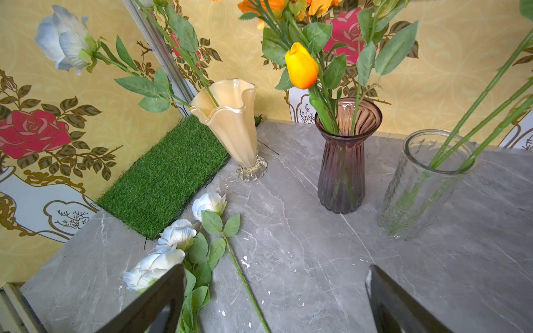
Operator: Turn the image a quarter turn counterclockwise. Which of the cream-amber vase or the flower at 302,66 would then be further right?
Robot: the cream-amber vase
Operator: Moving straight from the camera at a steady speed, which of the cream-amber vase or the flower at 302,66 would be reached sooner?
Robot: the flower
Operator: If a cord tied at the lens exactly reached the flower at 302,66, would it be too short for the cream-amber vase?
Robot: yes
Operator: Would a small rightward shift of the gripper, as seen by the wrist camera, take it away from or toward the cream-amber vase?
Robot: away from
